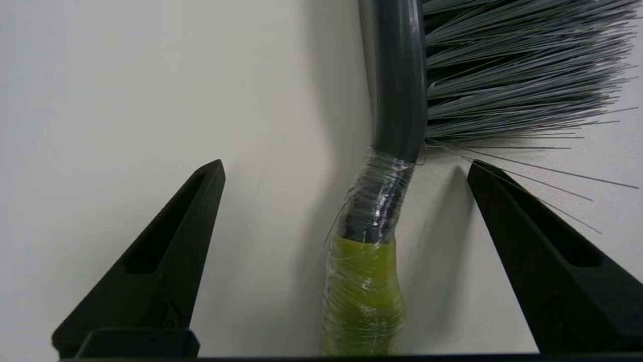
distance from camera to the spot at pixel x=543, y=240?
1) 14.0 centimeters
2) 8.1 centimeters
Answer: 2
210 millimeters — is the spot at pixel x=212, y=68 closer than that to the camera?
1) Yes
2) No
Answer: 1
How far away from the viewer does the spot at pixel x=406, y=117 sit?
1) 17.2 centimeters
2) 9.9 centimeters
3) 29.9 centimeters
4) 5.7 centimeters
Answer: 2
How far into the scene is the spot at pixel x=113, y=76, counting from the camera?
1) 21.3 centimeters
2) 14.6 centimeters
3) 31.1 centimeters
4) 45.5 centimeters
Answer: 2
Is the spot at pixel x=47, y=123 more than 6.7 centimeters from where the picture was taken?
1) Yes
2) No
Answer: 1
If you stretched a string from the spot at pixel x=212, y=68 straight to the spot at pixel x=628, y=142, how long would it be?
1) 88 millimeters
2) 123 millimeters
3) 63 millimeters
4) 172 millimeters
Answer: 4
